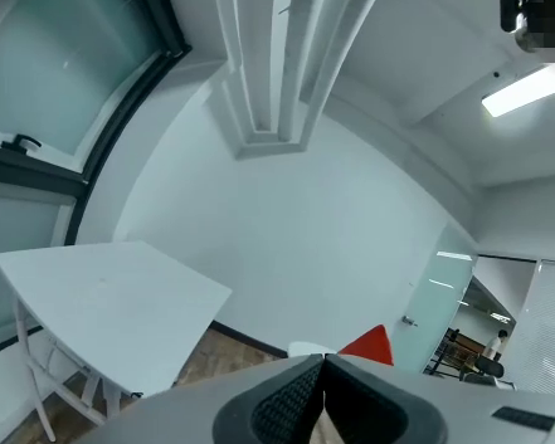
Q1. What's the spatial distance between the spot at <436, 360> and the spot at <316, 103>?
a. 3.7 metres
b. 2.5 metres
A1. a

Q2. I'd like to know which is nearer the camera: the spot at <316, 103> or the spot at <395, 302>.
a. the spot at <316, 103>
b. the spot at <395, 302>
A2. a

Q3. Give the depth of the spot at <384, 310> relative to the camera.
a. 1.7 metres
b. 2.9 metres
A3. a

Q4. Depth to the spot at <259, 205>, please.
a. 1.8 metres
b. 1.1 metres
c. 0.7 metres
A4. a

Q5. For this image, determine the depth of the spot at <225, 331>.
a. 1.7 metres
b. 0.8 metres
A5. a

